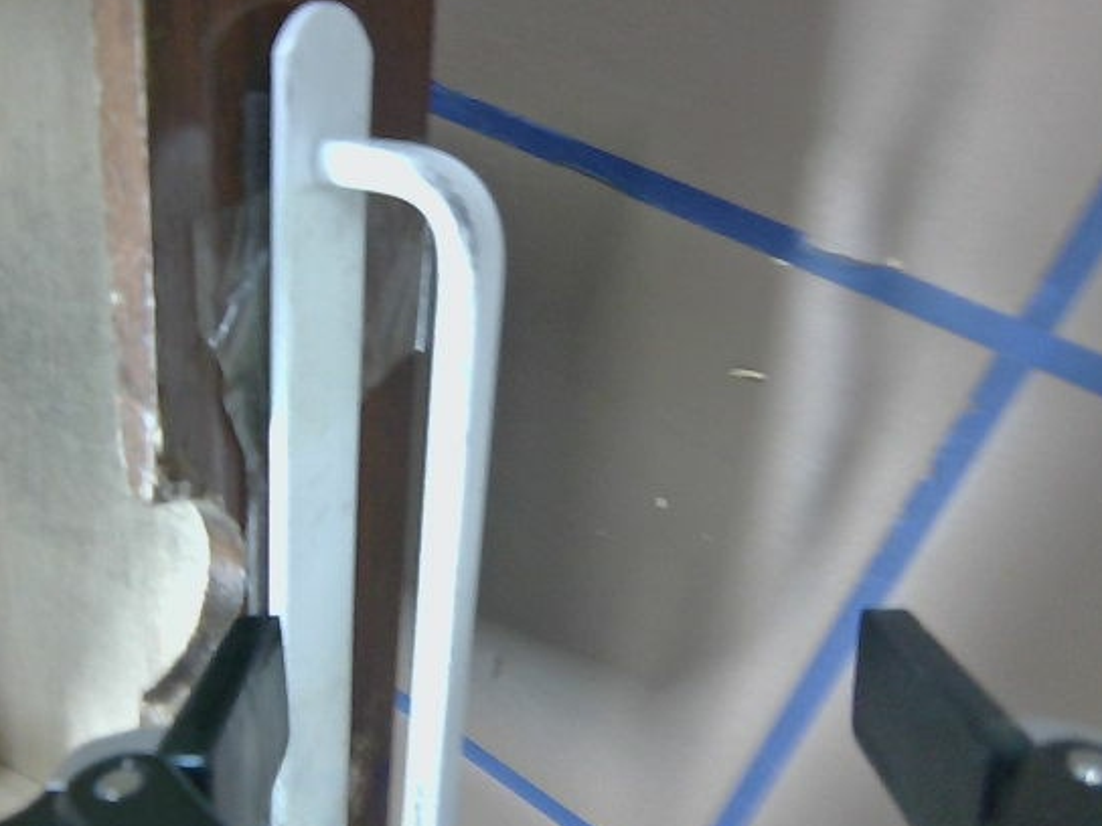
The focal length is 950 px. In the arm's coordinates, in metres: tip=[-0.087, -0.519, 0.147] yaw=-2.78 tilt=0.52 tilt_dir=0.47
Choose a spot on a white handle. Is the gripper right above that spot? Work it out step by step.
White handle: pixel (464, 525)
Spot straight below the gripper: (793, 417)
Error right in the picture ≈ -0.020 m
Error up in the picture ≈ 0.015 m (as if seen from straight overhead; perspective puts the point's pixel below the landing spot)
Picture right, in the arm's axes = (cos(yaw), sin(yaw)) = (cos(-2.78), sin(-2.78)) = (-0.935, -0.354)
Picture up, in the arm's axes = (-sin(yaw), cos(yaw)) = (0.354, -0.935)
Move = error right × picture right + error up × picture up = -0.020 × (-0.935, -0.354) + 0.015 × (0.354, -0.935) = (0.024, -0.007) m
Goal = tip + move = (-0.087, -0.519) + (0.024, -0.007) = (-0.063, -0.526) m
Length of the move = √(0.024² + (-0.007)²) = 0.025 m
Lined up (within 0.02 m)? 0.025 ≥ 0.02, so no
